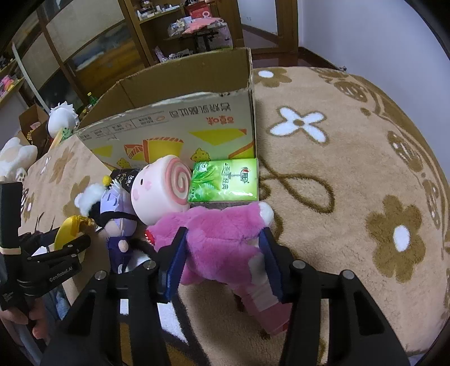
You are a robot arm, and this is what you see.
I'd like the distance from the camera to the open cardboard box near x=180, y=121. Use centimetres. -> 15.3 cm
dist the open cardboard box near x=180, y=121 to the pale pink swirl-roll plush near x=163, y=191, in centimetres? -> 6.9 cm
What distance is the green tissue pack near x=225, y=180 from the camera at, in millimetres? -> 180 mm
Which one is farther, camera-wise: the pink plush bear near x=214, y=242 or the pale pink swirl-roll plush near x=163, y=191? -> the pale pink swirl-roll plush
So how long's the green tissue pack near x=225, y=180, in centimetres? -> 7.2 cm
